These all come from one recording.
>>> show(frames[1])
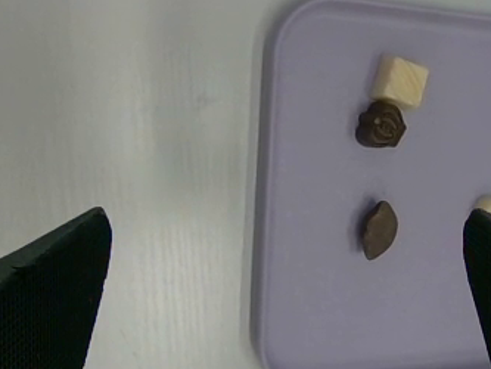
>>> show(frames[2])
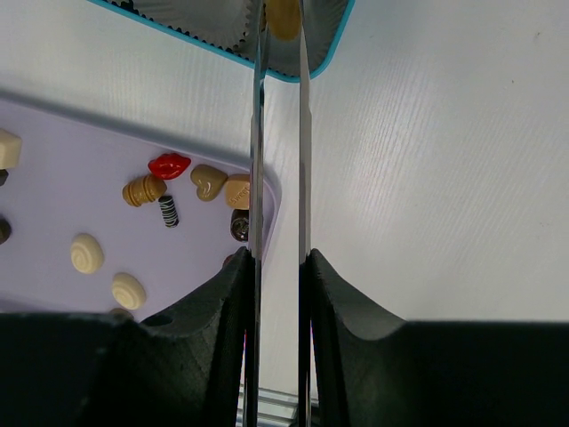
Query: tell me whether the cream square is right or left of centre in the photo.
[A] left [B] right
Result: A
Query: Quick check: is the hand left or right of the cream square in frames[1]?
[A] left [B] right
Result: A
